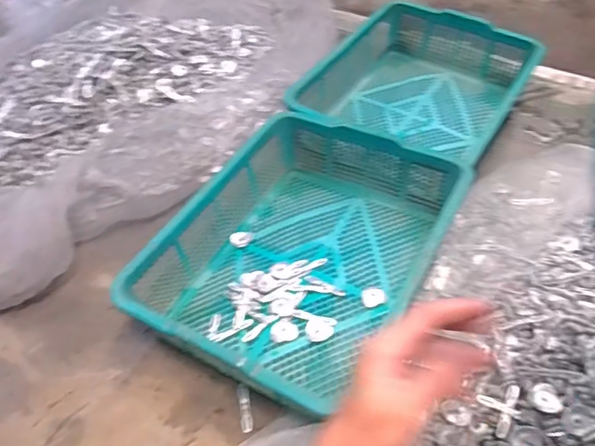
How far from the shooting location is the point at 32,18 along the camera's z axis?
1296 mm

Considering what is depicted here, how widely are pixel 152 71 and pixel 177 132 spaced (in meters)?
0.160

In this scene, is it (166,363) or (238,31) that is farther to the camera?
(238,31)

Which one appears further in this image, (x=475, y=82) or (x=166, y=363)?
(x=475, y=82)

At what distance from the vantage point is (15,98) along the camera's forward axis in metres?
1.073

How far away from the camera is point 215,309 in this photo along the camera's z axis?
81.5 centimetres

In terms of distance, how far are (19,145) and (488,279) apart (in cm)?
86.7

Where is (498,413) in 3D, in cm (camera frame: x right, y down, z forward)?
(25.4, 24.0, 65.7)

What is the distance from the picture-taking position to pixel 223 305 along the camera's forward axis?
0.816 metres

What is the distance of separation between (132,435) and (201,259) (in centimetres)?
28.6

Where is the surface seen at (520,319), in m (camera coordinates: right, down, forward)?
(0.306, 0.132, 0.715)

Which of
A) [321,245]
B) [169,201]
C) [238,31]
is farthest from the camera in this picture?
[238,31]

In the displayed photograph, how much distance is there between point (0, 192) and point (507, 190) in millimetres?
897

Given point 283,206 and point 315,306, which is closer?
point 315,306

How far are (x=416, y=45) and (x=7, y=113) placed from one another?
910 mm

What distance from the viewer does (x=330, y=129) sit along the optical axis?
93.7 centimetres

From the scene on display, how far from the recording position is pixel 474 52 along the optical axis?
119.6 cm

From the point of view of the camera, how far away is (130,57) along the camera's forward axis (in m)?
1.085

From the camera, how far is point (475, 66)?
3.960ft

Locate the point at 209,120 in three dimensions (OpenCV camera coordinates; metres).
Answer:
(-0.180, -0.210, 1.068)

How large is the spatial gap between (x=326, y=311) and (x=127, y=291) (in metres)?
0.294

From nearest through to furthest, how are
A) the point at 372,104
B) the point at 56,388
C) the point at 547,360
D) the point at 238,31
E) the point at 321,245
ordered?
1. the point at 547,360
2. the point at 56,388
3. the point at 321,245
4. the point at 372,104
5. the point at 238,31

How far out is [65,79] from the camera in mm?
1042
